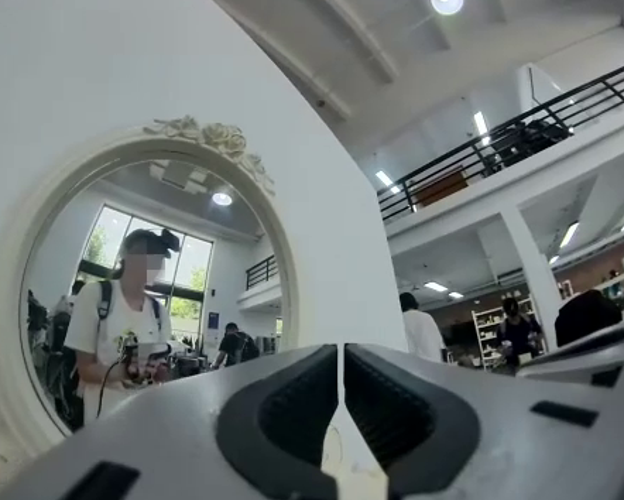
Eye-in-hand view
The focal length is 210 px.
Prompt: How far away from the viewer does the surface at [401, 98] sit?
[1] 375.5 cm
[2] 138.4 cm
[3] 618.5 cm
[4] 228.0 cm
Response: 1

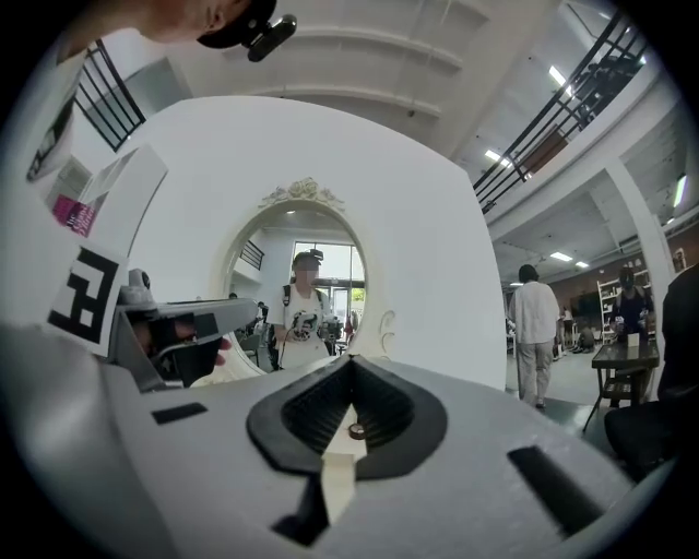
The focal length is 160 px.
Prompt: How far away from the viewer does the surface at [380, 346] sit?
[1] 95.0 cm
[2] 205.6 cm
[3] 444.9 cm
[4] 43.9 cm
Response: 4

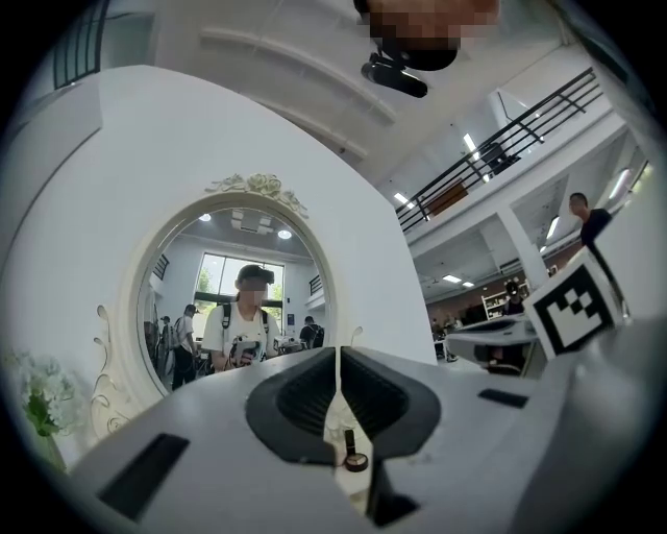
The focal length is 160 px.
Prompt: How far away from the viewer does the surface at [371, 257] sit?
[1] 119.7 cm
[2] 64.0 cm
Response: 2

